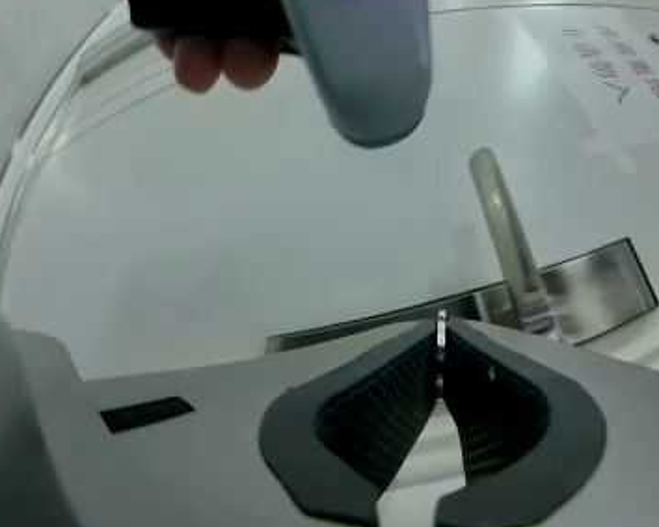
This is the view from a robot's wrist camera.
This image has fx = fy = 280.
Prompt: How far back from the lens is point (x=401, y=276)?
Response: Its depth is about 23.2cm.

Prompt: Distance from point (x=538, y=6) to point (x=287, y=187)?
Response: 51.0cm

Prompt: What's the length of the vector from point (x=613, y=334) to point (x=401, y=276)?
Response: About 18.0cm apart.

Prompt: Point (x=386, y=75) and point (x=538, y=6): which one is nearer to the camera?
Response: I'd say point (x=386, y=75).

